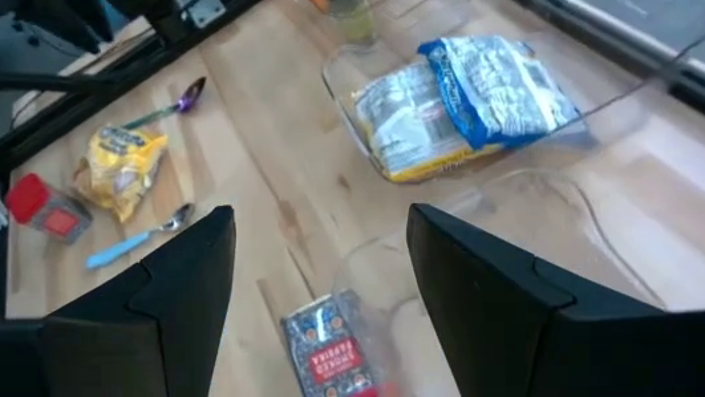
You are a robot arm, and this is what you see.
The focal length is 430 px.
Rotate the picture 90 degrees anticlockwise: which edge, bottom or top, is the red-lidded spice jar now closer to?
bottom
Which side should I shove the red-lidded spice jar from, right or left, so it slides out of the frame across the closer side edge?
right
